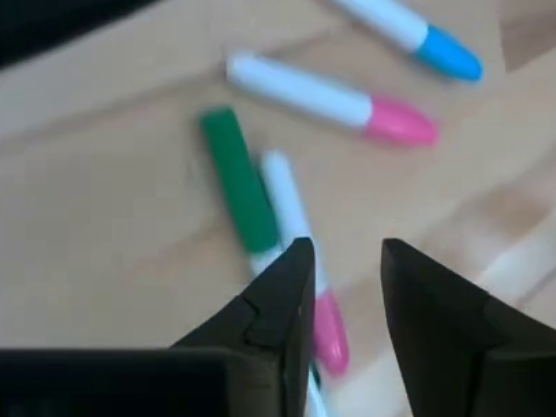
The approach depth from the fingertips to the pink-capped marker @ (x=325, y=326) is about 35 mm.
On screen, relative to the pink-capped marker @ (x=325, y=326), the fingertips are higher.
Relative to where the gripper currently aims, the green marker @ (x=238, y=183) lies 32 mm left and 10 mm up.
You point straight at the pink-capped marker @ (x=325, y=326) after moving 5 mm left and 46 mm down.
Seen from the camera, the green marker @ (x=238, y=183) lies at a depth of 134 mm.
